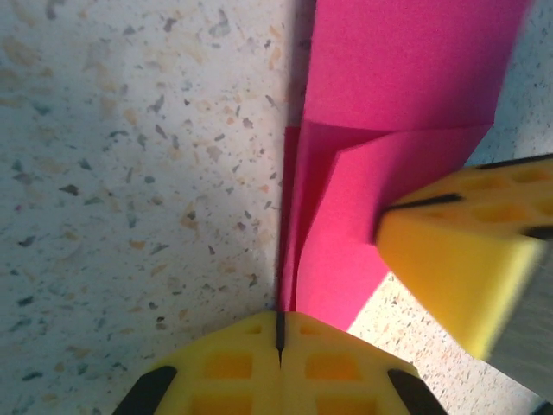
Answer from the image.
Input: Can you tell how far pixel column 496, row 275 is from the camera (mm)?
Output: Approx. 73 millimeters
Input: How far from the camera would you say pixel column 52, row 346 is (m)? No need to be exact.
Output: Approx. 0.06 meters
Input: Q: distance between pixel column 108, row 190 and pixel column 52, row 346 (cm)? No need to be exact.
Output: Approx. 3 centimeters
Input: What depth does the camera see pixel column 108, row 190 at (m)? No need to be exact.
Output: Approx. 0.06 meters
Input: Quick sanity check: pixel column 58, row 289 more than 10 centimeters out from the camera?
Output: Nope
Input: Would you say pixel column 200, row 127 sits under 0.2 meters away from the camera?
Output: Yep
